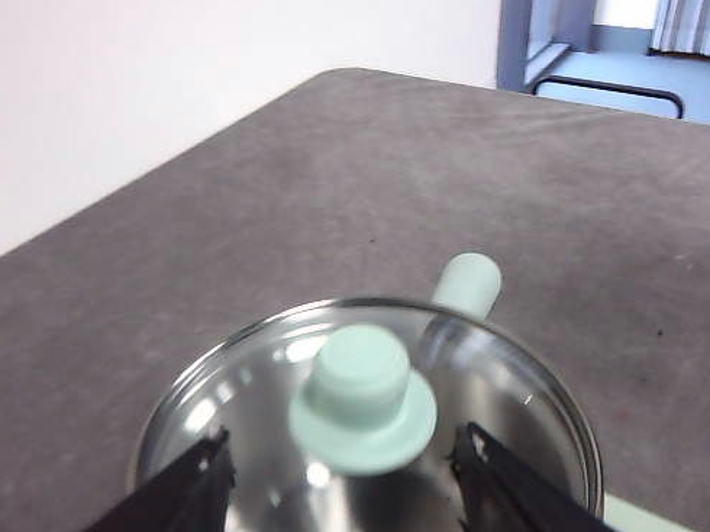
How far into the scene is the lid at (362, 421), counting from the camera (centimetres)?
Around 20.6 cm
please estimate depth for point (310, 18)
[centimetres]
Around 89.0 cm
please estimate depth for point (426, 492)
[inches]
Around 11.5 in
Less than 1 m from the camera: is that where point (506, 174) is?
Yes
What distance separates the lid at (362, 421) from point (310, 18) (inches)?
Around 30.9 in
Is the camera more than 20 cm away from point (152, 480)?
No
